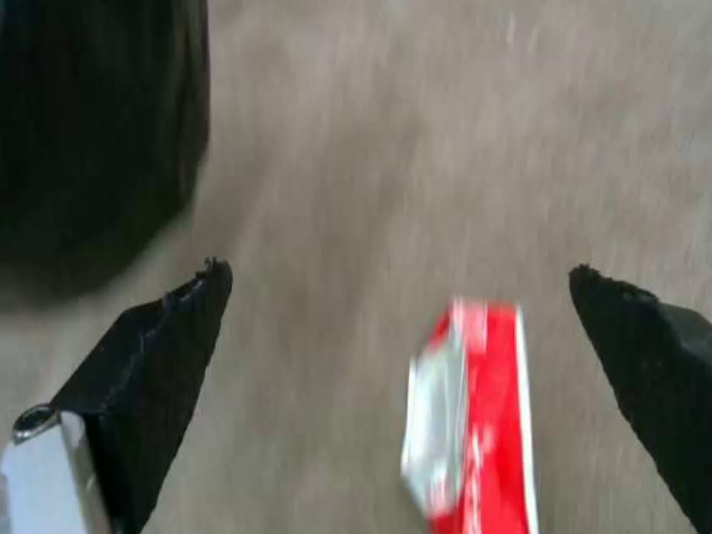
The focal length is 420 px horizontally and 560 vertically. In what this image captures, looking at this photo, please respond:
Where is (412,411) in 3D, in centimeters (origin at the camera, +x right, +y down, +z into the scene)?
(4.6, 8.8, 33.4)

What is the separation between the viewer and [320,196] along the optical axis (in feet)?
1.511

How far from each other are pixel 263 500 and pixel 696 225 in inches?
16.69

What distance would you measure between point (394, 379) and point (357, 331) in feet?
0.163

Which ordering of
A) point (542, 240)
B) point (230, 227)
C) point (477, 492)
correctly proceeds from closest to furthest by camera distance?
point (477, 492)
point (542, 240)
point (230, 227)

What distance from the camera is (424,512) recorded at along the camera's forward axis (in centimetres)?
31.3

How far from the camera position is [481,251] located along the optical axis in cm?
39.7

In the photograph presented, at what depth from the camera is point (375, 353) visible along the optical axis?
1.229 ft

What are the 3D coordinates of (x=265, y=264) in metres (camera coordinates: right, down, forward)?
(-0.094, -0.002, 0.438)

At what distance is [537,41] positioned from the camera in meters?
0.498

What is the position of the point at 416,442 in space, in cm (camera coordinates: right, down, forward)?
(4.8, 10.4, 32.2)

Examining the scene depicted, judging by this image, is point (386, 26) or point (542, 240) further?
point (386, 26)

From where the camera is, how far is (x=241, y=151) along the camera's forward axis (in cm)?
51.2

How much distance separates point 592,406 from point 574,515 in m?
0.067

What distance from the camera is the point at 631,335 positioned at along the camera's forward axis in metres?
0.096

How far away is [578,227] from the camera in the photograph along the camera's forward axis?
15.26 inches

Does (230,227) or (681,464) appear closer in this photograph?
(681,464)

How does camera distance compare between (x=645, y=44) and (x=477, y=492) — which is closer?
(x=477, y=492)

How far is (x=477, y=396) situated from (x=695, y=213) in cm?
24.8

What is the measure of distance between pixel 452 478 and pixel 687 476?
0.789 ft

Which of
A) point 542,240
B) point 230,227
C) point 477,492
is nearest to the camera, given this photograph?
point 477,492

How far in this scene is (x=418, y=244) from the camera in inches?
16.25

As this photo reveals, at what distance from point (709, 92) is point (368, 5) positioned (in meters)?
0.412
